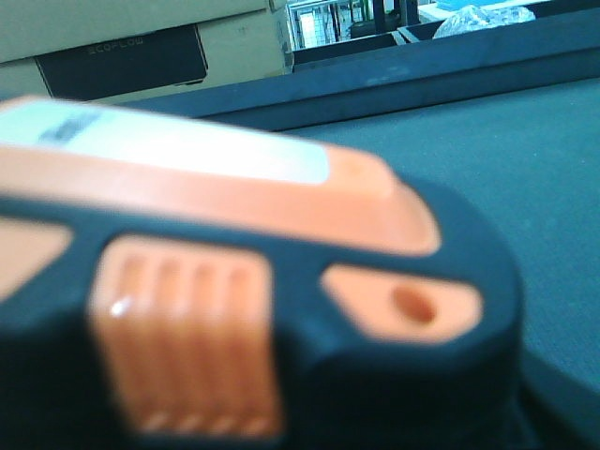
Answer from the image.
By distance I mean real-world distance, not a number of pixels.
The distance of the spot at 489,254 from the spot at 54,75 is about 78.9cm.
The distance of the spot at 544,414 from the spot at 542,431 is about 0.3cm.
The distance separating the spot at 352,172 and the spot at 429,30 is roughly 157.1cm.
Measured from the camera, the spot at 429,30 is 148.5cm away.
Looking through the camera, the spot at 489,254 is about 6.7cm away.
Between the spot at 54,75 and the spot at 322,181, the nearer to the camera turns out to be the spot at 322,181.
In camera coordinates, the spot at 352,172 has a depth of 7.9cm.
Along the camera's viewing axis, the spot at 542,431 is 7.1cm out.
